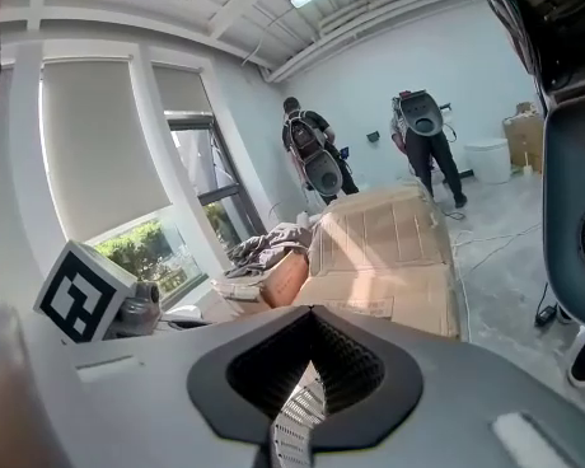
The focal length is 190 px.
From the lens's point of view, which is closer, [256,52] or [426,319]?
[426,319]

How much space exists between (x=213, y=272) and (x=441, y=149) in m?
2.255

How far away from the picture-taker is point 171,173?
1288 millimetres

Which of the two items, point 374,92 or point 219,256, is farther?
point 374,92

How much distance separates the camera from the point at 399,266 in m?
0.629

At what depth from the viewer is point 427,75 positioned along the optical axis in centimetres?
169.8

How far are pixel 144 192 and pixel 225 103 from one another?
1.261 meters

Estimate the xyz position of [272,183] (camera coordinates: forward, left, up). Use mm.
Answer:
(2140, 230, 568)

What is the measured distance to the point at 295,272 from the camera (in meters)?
0.994

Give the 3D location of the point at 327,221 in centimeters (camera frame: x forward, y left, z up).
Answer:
(90.6, -16.7, 5.7)

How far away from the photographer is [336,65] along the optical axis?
2.208 metres

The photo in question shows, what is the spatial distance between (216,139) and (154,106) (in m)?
0.834

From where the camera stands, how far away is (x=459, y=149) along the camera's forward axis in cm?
191.8

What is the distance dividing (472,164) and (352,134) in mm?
1763

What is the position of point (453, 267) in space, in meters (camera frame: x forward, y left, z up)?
(0.516, -0.534, -0.126)

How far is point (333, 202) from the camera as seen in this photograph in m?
1.070

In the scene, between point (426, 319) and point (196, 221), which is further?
point (196, 221)

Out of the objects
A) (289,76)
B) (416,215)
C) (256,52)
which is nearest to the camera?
(416,215)

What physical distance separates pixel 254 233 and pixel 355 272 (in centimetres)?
171.3

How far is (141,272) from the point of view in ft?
4.252

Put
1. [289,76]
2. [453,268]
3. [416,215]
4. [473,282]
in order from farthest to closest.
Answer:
1. [289,76]
2. [473,282]
3. [416,215]
4. [453,268]

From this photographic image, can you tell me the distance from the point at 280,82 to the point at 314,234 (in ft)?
10.105

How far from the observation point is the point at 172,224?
5.120 ft
